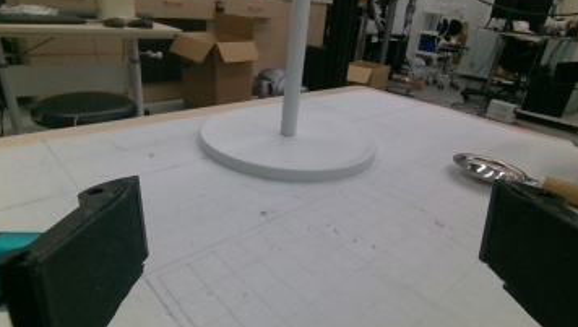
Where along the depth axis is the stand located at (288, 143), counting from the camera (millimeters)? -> Roughly 406 millimeters.
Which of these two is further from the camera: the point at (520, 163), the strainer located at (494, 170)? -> I'd go with the point at (520, 163).
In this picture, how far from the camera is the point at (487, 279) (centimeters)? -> Estimated at 24.2 centimeters.
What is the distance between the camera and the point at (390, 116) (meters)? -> Its depth is about 0.600 meters.
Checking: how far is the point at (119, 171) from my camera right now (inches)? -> Its depth is about 13.0 inches.
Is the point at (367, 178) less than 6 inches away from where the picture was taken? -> nope
